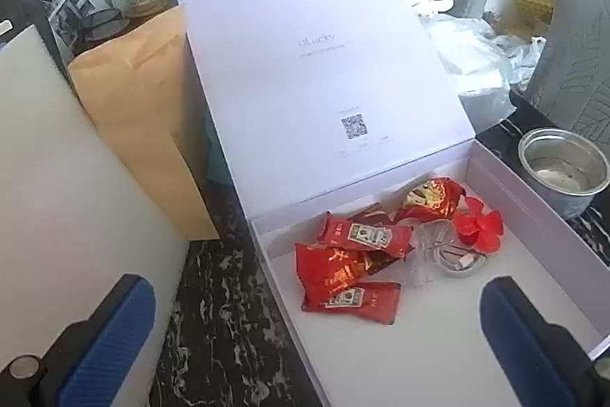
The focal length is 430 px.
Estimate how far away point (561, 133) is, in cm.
39.5
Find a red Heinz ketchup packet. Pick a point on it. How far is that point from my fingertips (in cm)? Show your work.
Where the fingertips would meet: at (318, 264), depth: about 13.1 cm
Red Heinz ketchup packet: at (339, 232), depth: about 34.3 cm
Forward = object depth - fingertip depth = 34.3 - 13.1 = 21.2 cm
Right of the fingertips: about 1.7 cm
Down from the fingertips: about 2.9 cm
Distance = sqrt(forward^2 + right^2 + down^2) = sqrt(21.2^2 + 1.7^2 + 2.9^2) = 21.5 cm
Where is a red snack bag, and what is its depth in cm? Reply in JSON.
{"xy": [431, 200], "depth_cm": 36.4}
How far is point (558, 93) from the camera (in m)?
0.578
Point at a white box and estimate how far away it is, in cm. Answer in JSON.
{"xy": [305, 37], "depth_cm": 38.8}
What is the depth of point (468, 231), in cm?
33.7
